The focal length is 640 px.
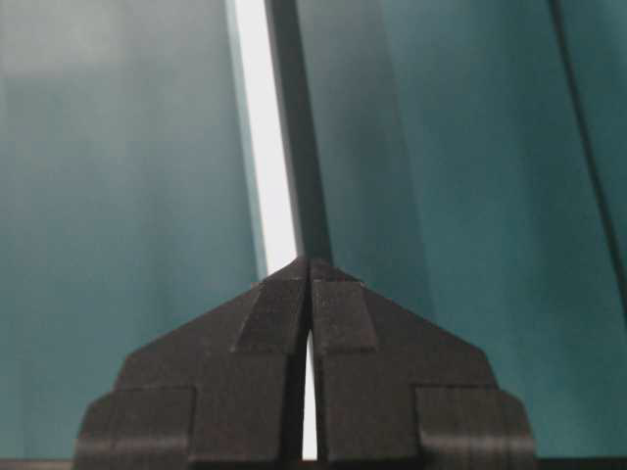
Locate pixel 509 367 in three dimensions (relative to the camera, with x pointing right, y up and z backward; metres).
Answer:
(0.105, -0.065, -0.332)

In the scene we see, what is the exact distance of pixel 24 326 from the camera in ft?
1.218

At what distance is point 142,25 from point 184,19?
2.7cm

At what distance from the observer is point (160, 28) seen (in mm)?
393

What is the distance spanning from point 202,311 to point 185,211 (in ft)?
0.198

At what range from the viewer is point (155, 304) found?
0.365 metres

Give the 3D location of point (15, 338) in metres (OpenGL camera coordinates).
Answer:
(-0.172, -0.055, -0.371)

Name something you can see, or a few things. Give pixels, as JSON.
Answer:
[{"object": "board", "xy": [266, 147]}]

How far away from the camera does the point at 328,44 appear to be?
0.377 m

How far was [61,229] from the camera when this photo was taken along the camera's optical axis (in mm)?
379

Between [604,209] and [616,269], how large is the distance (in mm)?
33

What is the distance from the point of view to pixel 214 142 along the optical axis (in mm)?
378

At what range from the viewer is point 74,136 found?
38.9cm

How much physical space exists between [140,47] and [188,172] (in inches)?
3.44

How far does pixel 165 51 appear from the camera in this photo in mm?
391

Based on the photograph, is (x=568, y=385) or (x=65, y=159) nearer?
(x=568, y=385)
